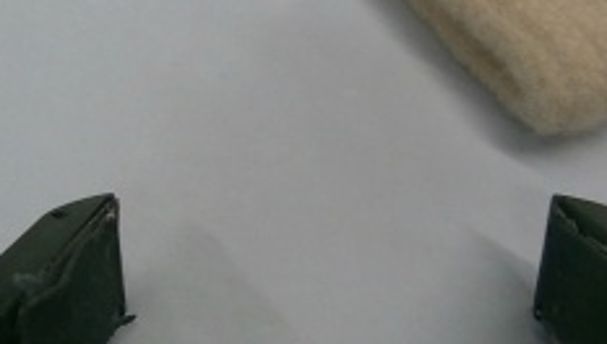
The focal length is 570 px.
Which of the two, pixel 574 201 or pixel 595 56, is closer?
pixel 574 201

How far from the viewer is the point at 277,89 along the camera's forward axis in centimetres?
12.8

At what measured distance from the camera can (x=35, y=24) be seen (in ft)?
0.446

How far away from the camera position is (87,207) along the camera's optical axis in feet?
0.277

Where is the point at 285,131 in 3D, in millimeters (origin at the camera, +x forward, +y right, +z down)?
(123, -4, -9)

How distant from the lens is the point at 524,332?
0.103 meters

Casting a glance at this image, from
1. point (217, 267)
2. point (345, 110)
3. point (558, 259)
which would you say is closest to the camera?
point (558, 259)

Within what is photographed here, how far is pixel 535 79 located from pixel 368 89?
35mm

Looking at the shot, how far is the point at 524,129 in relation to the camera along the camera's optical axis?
0.125m

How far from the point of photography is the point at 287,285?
0.105 m

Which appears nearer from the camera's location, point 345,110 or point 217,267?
point 217,267

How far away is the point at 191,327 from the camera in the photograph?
10.0 centimetres

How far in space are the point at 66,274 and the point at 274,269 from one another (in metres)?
0.045

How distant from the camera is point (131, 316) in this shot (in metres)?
0.100

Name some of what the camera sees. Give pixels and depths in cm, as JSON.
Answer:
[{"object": "beige cuff", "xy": [566, 3], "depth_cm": 12.1}]

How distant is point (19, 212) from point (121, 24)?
0.173 feet

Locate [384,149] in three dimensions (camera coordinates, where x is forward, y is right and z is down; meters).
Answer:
(0.121, 0.017, -0.005)

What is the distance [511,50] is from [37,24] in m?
0.109
